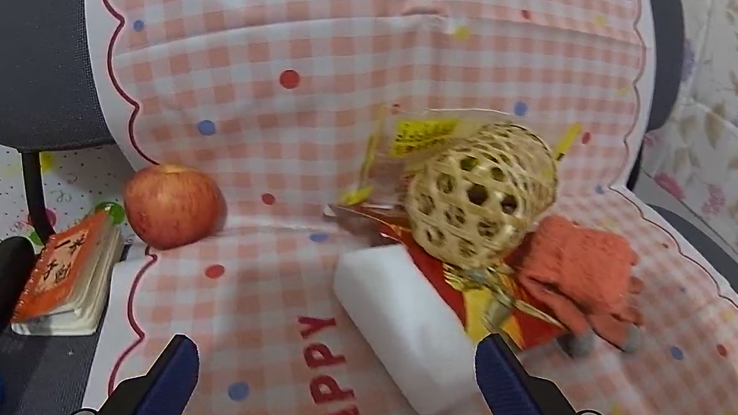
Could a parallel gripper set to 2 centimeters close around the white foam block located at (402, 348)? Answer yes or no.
no
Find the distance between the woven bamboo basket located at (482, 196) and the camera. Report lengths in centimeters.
19.7
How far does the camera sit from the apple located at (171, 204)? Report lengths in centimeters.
27.9
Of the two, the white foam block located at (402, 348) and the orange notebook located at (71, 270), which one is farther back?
orange notebook
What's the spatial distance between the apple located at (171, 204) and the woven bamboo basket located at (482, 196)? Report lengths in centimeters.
22.0
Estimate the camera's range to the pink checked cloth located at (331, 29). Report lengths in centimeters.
25.3
